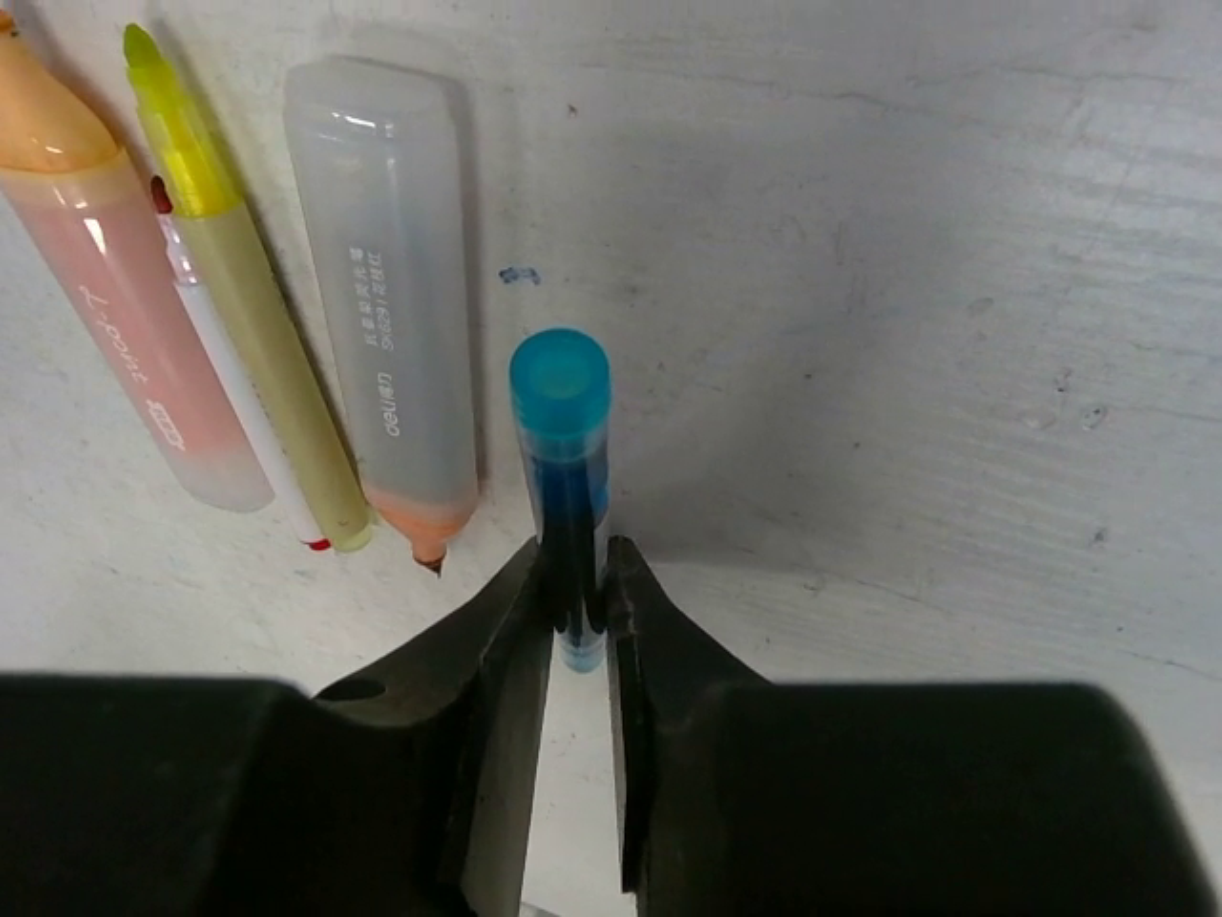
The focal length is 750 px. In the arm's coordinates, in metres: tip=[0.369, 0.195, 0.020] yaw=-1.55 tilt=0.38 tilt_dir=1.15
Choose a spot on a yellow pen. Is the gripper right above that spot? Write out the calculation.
Yellow pen: pixel (245, 314)
Going straight down, the gripper lands at: (579, 553)
Offset right in the image ~ -0.059 m
Offset up in the image ~ 0.046 m
Image right, in the arm's axes = (cos(yaw), sin(yaw)) = (cos(-1.55), sin(-1.55)) = (0.021, -1.000)
Image up, in the arm's axes = (-sin(yaw), cos(yaw)) = (1.000, 0.021)
Move = offset right * image right + offset up * image up = -0.059 * (0.021, -1.000) + 0.046 * (1.000, 0.021) = (0.045, 0.060) m
New position = tip + move = (0.369, 0.195) + (0.045, 0.060) = (0.414, 0.255) m
Length of the move = sqrt(0.045**2 + 0.060**2) = 0.075 m
Lined up (within 0.02 m)? 0.075 >= 0.02, so no
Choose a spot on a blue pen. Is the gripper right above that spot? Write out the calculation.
Blue pen: pixel (564, 411)
Going straight down, the gripper lands at: (579, 553)
Offset right in the image ~ 0.010 m
Offset up in the image ~ 0.059 m
Image right, in the arm's axes = (cos(yaw), sin(yaw)) = (cos(-1.55), sin(-1.55)) = (0.021, -1.000)
Image up, in the arm's axes = (-sin(yaw), cos(yaw)) = (1.000, 0.021)
Move = offset right * image right + offset up * image up = 0.010 * (0.021, -1.000) + 0.059 * (1.000, 0.021) = (0.059, -0.009) m
New position = tip + move = (0.369, 0.195) + (0.059, -0.009) = (0.428, 0.186) m
Length of the move = sqrt(0.059**2 + (-0.009)**2) = 0.060 m
Lined up (within 0.02 m)? 0.060 >= 0.02, so no
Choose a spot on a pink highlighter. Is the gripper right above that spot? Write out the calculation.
Pink highlighter: pixel (125, 314)
Going straight down, the gripper lands at: (579, 553)
Offset right in the image ~ -0.082 m
Offset up in the image ~ 0.044 m
Image right, in the arm's axes = (cos(yaw), sin(yaw)) = (cos(-1.55), sin(-1.55)) = (0.021, -1.000)
Image up, in the arm's axes = (-sin(yaw), cos(yaw)) = (1.000, 0.021)
Move = offset right * image right + offset up * image up = -0.082 * (0.021, -1.000) + 0.044 * (1.000, 0.021) = (0.042, 0.083) m
New position = tip + move = (0.369, 0.195) + (0.042, 0.083) = (0.411, 0.278) m
Length of the move = sqrt(0.042**2 + 0.083**2) = 0.093 m
Lined up (within 0.02 m)? 0.093 >= 0.02, so no
